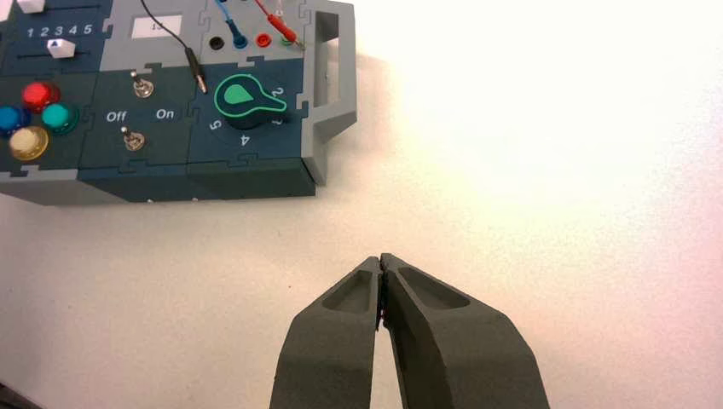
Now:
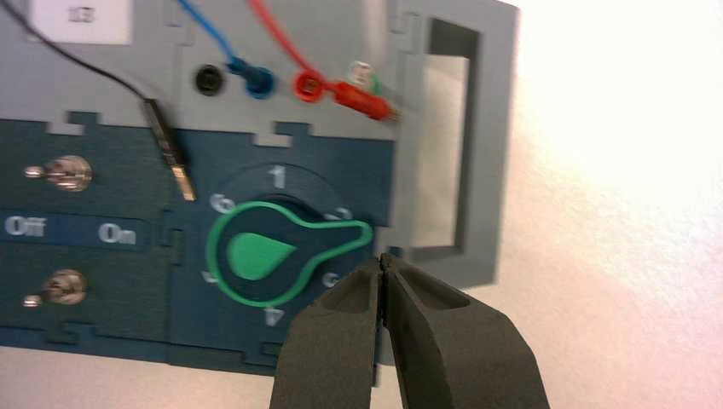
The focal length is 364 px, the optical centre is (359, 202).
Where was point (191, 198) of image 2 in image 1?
[204, 91]
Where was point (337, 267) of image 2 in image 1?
[277, 113]
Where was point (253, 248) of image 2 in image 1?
[235, 91]
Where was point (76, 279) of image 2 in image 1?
[140, 137]
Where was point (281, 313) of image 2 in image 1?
[248, 139]
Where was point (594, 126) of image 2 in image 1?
[429, 80]
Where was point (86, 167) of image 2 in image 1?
[151, 85]
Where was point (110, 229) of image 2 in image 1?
[161, 112]
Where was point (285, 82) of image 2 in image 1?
[252, 40]
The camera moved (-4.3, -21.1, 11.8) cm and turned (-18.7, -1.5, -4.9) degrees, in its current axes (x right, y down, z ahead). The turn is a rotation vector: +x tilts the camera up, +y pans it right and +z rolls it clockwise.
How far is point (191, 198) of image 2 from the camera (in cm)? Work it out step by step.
Same point in image 1: (204, 91)
Lens distortion: small
Corrected for the turn = (204, 91) rotated by (18.7, 1.5, 4.9) degrees = (205, -73)
Parallax in y = -73 − 198 = -271 px
Pixels from centre = -73 − 202 = -275 px
Depth = (focal length × move down − pixels from centre × move ahead) ÷ parallax = (364 × (-21.1) − (-275) × 11.8) ÷ (-271) = (-7680.4 − (-3245)) ÷ (-271) = -4435.4 ÷ (-271) = 16.4 cm
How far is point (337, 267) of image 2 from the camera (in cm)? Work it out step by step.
Same point in image 1: (277, 113)
Lens distortion: small
Corrected for the turn = (277, 113) rotated by (18.7, 1.5, 4.9) degrees = (290, -36)
Parallax in y = -36 − 267 = -303 px
Pixels from centre = -36 − 202 = -238 px
Depth = (focal length × move down − pixels from centre × move ahead) ÷ parallax = (364 × (-21.1) − (-238) × 11.8) ÷ (-303) = (-7680.4 − (-2808.4)) ÷ (-303) = -4872 ÷ (-303) = 16.1 cm
